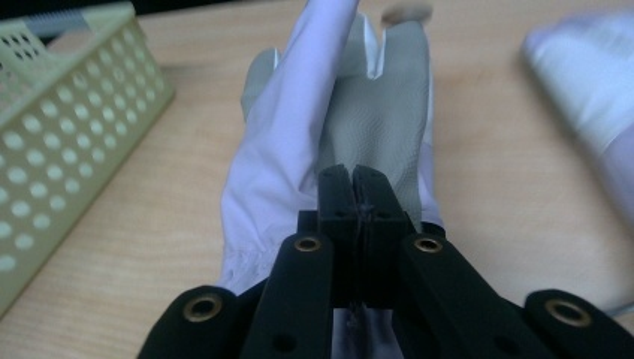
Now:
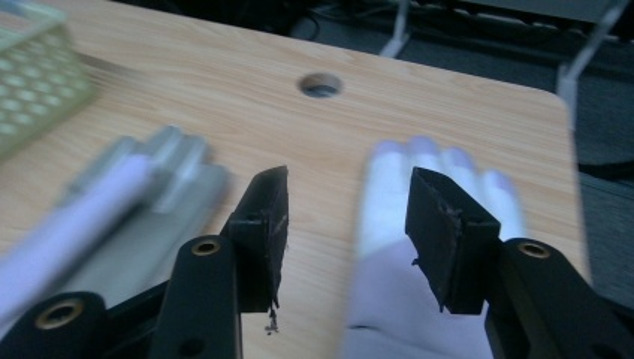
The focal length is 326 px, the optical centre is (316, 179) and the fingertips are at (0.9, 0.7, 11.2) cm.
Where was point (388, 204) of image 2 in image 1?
[604, 75]
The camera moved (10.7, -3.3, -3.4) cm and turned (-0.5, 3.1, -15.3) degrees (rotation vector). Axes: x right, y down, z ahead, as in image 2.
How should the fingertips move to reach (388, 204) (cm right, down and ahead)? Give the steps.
Same point in image 1: (604, 75)
Lens distortion: small
With the camera's turn undone = (604, 75) rotated by (0.5, -3.1, 15.3) degrees = (591, 151)
Disparity in x = 591 - 388 = 203 px
Pixels from centre = 591 - 316 = 275 px
Depth = (focal length * move right - pixels from centre * move ahead) / disparity = (326 * 10.7 - 275 * (-3.4)) / 203 = (3488.2 - (-935)) / 203 = 4423.2 / 203 = 21.8 cm
Right of the camera = (x - centre x) * depth / focal length = (388 - 316) * 21.8 / 326 = 4.8 cm
Down from the camera = (y - centre y) * depth / focal length = (204 - 179) * 21.8 / 326 = 1.7 cm
Offset = (right, down, depth) - fingertips = (4.8, 1.7, 21.8) - (0.9, 0.7, 11.2) = (3.9, 1.0, 10.6) cm
Between the fingers? no
